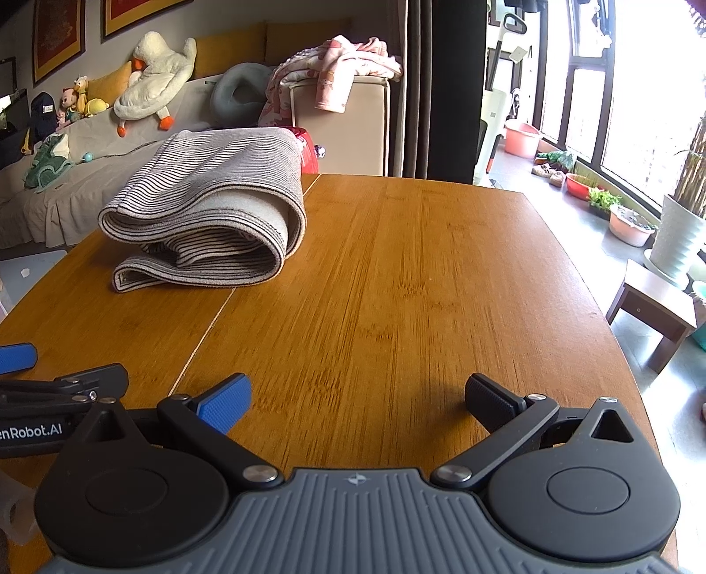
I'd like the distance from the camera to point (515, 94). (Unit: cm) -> approx. 291.7 cm
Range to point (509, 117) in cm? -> approx. 306.2 cm
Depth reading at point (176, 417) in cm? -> approx. 7.4 cm
